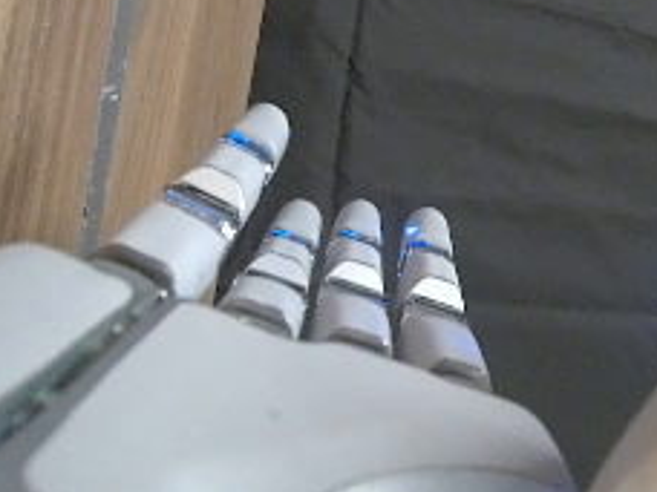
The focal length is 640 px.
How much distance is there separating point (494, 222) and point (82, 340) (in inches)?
23.75

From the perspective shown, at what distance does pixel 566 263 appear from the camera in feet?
2.145

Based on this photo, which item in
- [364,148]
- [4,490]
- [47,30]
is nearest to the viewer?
[4,490]

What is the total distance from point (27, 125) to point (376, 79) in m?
0.430

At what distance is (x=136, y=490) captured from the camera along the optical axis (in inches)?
2.38

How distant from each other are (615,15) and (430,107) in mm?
228

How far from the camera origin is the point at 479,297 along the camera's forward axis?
64.9 centimetres

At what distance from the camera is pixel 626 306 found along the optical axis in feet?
2.189

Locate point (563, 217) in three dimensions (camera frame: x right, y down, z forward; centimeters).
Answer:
(25.2, -2.8, 64.7)

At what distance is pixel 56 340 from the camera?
0.230ft

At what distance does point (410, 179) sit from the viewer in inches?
24.61

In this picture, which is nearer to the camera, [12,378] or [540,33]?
[12,378]

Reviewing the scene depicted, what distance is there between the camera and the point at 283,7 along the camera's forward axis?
590mm

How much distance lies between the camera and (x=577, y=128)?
24.97 inches

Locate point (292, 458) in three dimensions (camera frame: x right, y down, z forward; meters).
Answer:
(-0.003, 0.019, 0.065)

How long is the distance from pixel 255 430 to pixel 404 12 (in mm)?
587

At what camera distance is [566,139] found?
0.635 meters

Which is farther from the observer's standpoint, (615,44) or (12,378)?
(615,44)

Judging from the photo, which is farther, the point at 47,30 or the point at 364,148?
the point at 364,148

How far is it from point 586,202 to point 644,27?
0.191 metres

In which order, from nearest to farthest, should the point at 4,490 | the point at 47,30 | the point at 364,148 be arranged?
the point at 4,490, the point at 47,30, the point at 364,148

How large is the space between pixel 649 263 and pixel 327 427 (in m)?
0.694

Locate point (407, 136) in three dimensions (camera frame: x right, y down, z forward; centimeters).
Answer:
(8.0, -10.0, 61.9)
